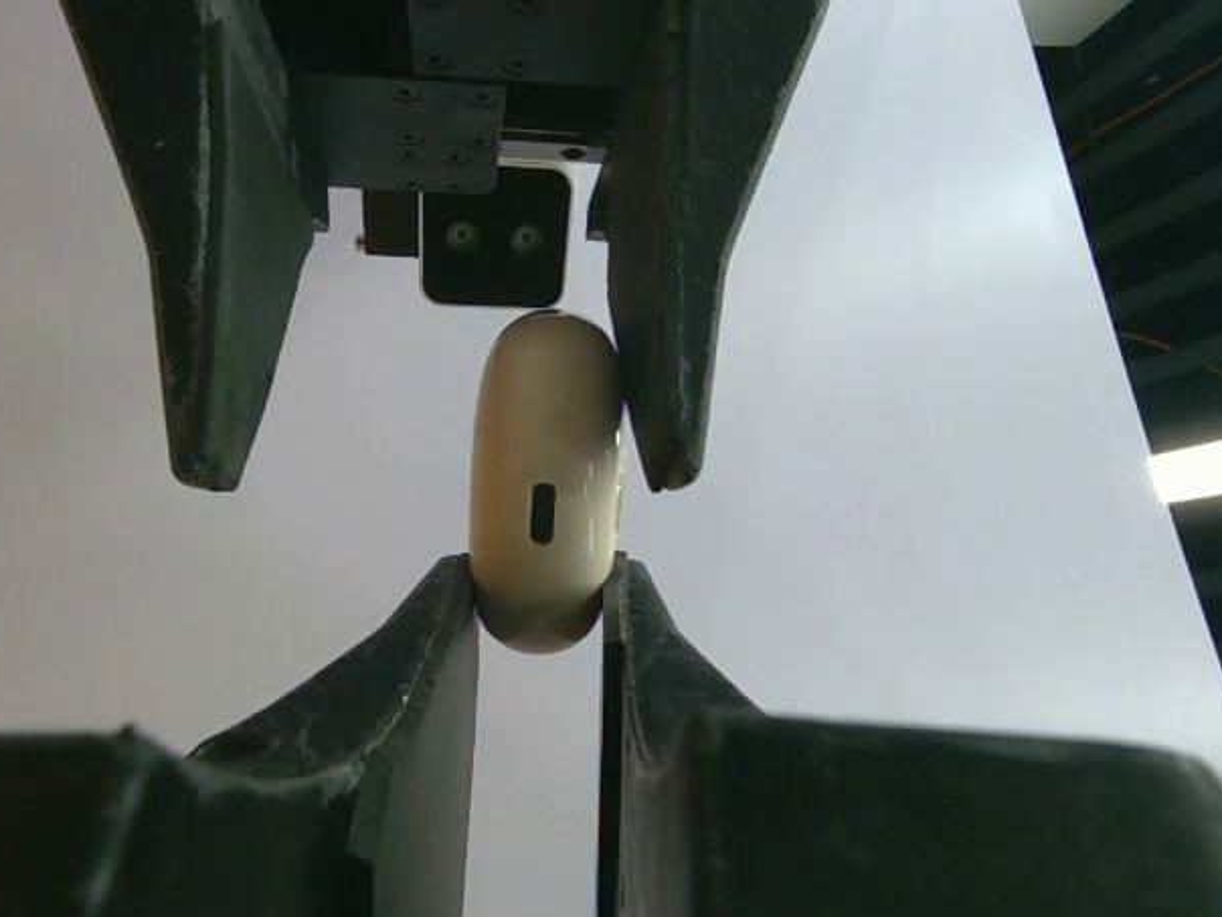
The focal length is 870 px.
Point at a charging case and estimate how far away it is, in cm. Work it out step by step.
Pixel: (543, 476)
Endpoints: (539, 653), (553, 311)
Size in pixels = √((553 − 539)² + (653 − 311)²) = 342 px
Actual size ≈ 5.1 cm
Distance = focal length × actual size ÷ size in pixels = 870 × 5.1 ÷ 342 = 13.0 cm
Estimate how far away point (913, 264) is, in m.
0.66
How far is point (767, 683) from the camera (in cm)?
55.4
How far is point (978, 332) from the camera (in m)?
0.67
